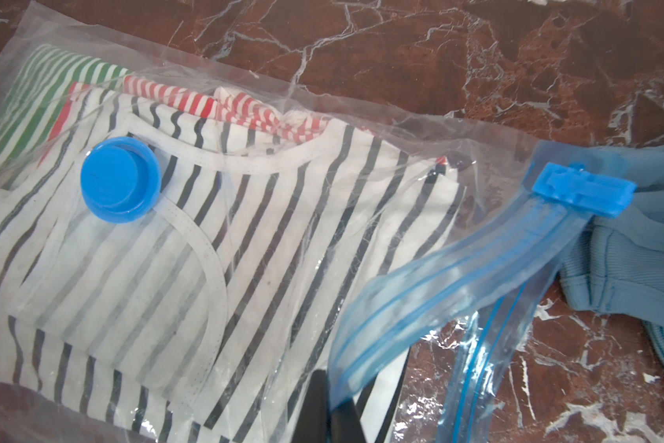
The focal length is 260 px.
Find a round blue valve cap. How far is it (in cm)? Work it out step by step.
Location: (120, 179)
Opposite edges: (113, 138), (128, 222)
Span in the image = √((128 − 113)² + (222 − 138)²) = 85 px
Real span ≈ 5.2 cm
Depth = focal length × real span / span in the image = 260 × 5.2 / 85 = 15.9 cm
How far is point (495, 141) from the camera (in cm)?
21.6
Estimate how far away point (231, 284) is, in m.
0.169
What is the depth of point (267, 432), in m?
0.155
